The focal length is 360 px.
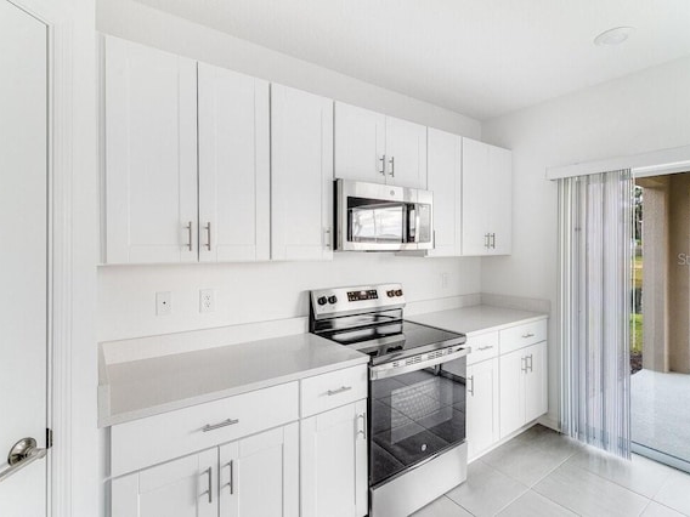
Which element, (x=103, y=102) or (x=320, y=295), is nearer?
(x=103, y=102)

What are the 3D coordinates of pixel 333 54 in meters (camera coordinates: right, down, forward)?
(-0.07, -1.27, 2.24)

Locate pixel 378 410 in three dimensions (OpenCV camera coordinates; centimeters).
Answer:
(18, 79, 187)

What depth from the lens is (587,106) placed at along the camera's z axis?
2636mm

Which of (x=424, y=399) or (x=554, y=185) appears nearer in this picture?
(x=424, y=399)

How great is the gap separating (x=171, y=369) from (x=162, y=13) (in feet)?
5.85

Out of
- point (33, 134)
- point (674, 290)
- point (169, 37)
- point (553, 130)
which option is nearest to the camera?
point (33, 134)

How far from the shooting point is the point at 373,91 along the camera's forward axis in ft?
8.74

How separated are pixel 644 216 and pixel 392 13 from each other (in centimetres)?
218

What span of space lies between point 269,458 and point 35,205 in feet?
4.14

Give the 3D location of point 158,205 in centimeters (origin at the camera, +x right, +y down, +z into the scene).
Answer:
(-81, -23, 160)

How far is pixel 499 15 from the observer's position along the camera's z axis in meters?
1.82

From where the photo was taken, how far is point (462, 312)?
3.02 metres

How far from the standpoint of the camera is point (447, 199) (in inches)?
105

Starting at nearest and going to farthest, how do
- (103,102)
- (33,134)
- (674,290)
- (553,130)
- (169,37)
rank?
(33,134) → (103,102) → (169,37) → (674,290) → (553,130)

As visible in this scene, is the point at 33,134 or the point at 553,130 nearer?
the point at 33,134

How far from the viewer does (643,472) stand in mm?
2307

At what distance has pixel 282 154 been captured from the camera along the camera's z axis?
1.92m

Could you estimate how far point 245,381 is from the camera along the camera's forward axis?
1522mm

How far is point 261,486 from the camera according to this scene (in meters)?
1.54

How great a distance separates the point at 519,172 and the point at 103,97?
9.70ft

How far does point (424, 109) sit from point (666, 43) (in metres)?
1.51

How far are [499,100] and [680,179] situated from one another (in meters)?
1.34
